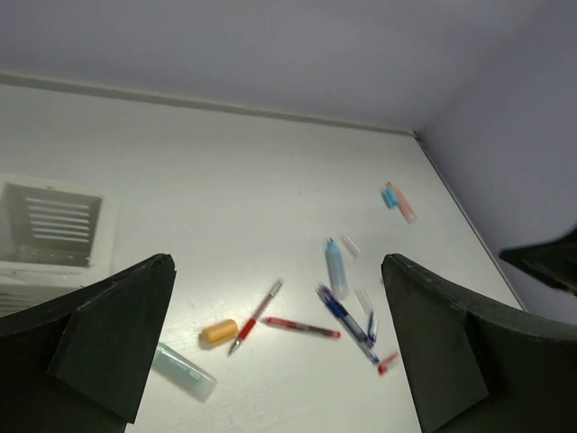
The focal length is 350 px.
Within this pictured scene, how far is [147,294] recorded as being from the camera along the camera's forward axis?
125 mm

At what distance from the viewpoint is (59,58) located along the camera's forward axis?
0.541 meters

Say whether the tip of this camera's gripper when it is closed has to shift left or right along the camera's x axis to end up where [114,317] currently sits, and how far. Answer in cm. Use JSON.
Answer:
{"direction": "left", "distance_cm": 4.5}

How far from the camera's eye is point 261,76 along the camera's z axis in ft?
2.264

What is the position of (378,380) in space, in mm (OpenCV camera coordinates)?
(124, 225, 498)

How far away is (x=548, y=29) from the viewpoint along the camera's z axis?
2.444 ft

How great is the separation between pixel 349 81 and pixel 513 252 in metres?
0.494

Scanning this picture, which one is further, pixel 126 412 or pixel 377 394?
pixel 377 394

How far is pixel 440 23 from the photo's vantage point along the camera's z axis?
71.3 centimetres

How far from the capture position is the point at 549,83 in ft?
2.452

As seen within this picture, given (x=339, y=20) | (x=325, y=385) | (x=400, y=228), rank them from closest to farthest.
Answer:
(x=325, y=385) → (x=339, y=20) → (x=400, y=228)

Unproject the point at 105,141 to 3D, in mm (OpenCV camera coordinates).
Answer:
(-276, -119, 519)

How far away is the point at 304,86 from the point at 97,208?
53.7 cm

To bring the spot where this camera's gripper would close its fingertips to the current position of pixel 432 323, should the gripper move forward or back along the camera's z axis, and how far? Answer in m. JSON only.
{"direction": "back", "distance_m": 0.050}

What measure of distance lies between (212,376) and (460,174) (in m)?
0.809

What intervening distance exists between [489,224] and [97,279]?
87.4cm

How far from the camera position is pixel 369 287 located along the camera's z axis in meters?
0.588

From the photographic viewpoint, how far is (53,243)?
0.366 metres

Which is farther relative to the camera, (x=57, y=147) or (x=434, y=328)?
(x=57, y=147)

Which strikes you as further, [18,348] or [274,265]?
[274,265]

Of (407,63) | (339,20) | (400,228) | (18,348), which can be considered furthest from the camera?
(407,63)

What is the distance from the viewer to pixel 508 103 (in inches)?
32.19

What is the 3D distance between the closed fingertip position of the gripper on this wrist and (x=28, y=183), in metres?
0.274

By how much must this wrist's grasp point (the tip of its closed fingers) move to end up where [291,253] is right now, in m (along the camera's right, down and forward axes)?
(0.007, 0.033, 0.406)

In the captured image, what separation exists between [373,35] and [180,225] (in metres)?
0.525

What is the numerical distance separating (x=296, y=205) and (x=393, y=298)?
486 mm

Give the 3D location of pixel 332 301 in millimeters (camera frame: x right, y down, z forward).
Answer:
(62, 120, 529)
